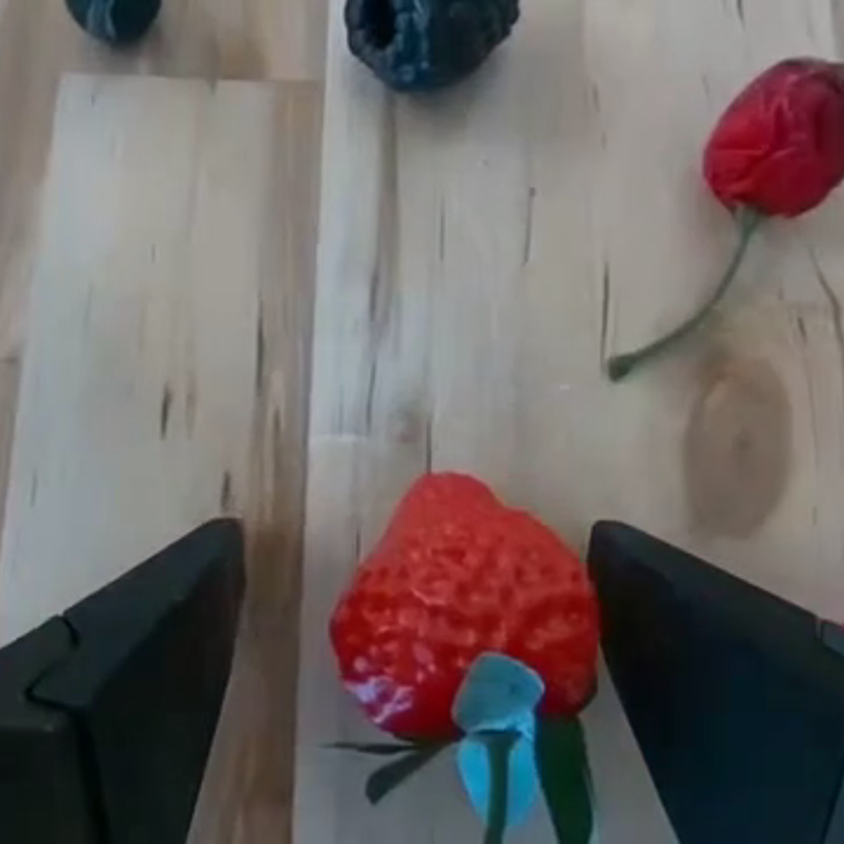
**Question:** Are the gripper fingertips closer than 1 centimetre to the red strawberry near (460, 603)? (Y/N)
**Answer:** N

**Question:** In which direction and by how much should the end effector translate sideways to align with the stem near (746, 252)? No need to be exact. Write numbers in words.
**Answer:** five centimetres to the right

**Question:** To get the stem near (746, 252) straight ahead of the gripper, up or down in its camera view?
**Answer:** up

**Question:** After a 1 centimetre push forward along its pointing axis, is the end effector still shy of the stem near (746, 252)? (Y/N)
**Answer:** Y

